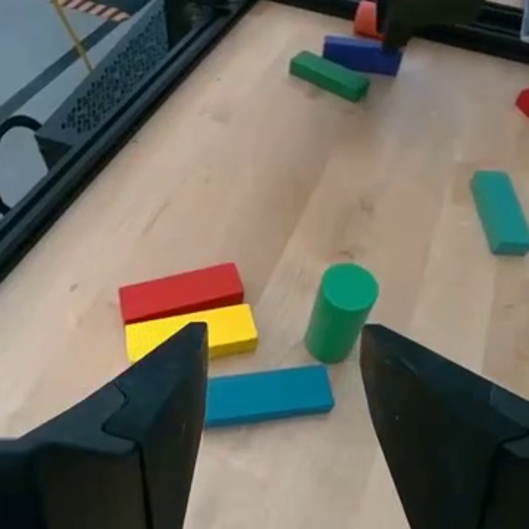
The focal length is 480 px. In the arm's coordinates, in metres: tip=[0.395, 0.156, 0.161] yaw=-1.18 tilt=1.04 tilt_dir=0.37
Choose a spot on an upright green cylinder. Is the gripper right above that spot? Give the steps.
Upright green cylinder: at (340, 309)
Going straight down, the gripper lands at: (253, 516)
Gap right in the image ≈ 0.042 m
Gap up in the image ≈ 0.081 m
Image right, in the arm's axes = (cos(yaw), sin(yaw)) = (cos(-1.18), sin(-1.18)) = (0.381, -0.925)
Image up, in the arm's axes = (-sin(yaw), cos(yaw)) = (0.925, 0.381)
Move = gap right · image right + gap up · image up = 0.042 · (0.381, -0.925) + 0.081 · (0.925, 0.381) = (0.091, -0.008) m
Target = tip + move = (0.395, 0.156) + (0.091, -0.008) = (0.486, 0.148) m
Length of the move = √(0.091² + (-0.008)²) = 0.091 m
Lined up (within 0.02 m)? 0.091 ≥ 0.02, so no
